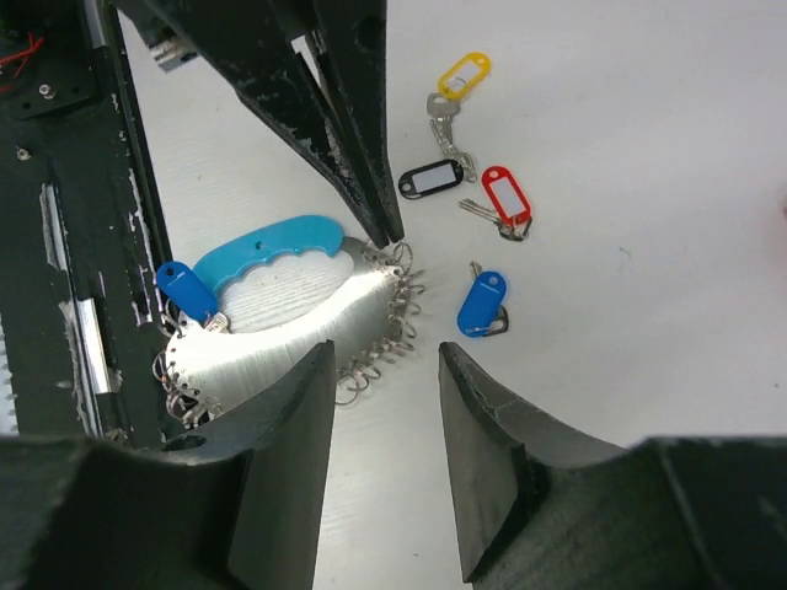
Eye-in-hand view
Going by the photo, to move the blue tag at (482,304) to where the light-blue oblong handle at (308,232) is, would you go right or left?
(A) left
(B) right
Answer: A
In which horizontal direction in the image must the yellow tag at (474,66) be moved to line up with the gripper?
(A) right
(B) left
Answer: B
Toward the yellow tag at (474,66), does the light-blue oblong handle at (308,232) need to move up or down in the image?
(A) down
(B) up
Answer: B
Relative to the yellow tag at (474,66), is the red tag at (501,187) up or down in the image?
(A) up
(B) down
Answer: B
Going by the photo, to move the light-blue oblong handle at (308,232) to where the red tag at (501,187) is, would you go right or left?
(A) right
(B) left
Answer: A
